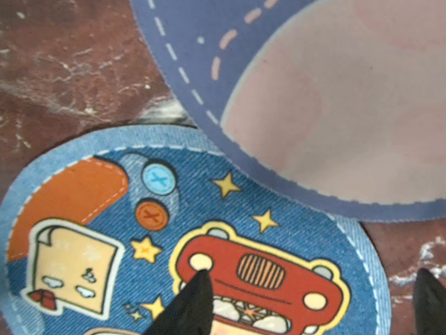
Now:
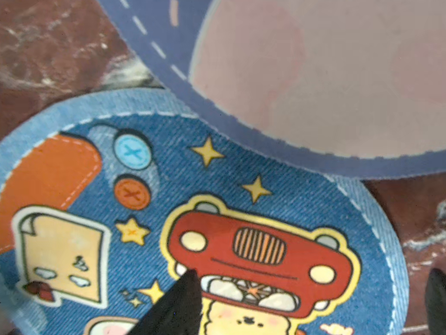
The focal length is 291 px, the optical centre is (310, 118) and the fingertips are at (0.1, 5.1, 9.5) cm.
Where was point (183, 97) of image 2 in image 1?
[213, 137]
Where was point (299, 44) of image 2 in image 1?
[318, 105]
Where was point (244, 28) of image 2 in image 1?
[274, 87]
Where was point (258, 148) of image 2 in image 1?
[272, 187]
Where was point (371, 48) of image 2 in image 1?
[377, 114]
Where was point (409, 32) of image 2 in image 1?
[409, 105]
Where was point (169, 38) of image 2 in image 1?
[208, 89]
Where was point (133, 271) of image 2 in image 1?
[139, 286]
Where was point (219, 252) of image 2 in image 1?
[223, 274]
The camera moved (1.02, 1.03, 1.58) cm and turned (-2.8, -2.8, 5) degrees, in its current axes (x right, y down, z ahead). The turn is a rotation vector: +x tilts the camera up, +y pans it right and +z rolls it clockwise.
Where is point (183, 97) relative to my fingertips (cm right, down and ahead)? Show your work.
In image 1: (213, 137)
Lens distortion: small
With the camera's turn undone = (213, 137) rotated by (2.8, 2.8, -5) degrees = (230, 130)
Parallax in x = 230 - 183 = 47 px
Pixels from centre = 230 - 310 = -80 px
Depth = (focal length * move right - pixels from centre * move ahead) / parallax = (291 * 1.02 - (-80) * 1.58) / 47 = (296.82 - (-126.4)) / 47 = 423.22 / 47 = 9.0 cm
Right of the camera = (x - centre x) * depth / focal length = (183 - 310) * 9.0 / 291 = -3.9 cm
Down from the camera = (y - centre y) * depth / focal length = (97 - 118) * 9.0 / 291 = -0.6 cm
From the fingertips = (right, down, depth) - fingertips = (-3.9, -0.6, 9.0) - (0.1, 5.1, 9.5) = (-4.0, -5.7, -0.5) cm
Between the fingers? no
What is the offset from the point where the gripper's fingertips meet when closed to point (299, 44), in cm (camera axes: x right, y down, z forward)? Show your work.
In image 1: (318, 105)
Lens distortion: small, but non-square pixels can throw off triangulation
Depth ≈ 8.4 cm
Right of the camera = (x - centre x) * depth / focal length = (299 - 310) * 8.4 / 291 = -0.3 cm
Down from the camera = (y - centre y) * depth / focal length = (44 - 118) * 8.4 / 291 = -2.1 cm
From the fingertips = (right, down, depth) - fingertips = (-0.3, -2.1, 8.4) - (0.1, 5.1, 9.5) = (-0.4, -7.2, -1.1) cm
Between the fingers? no
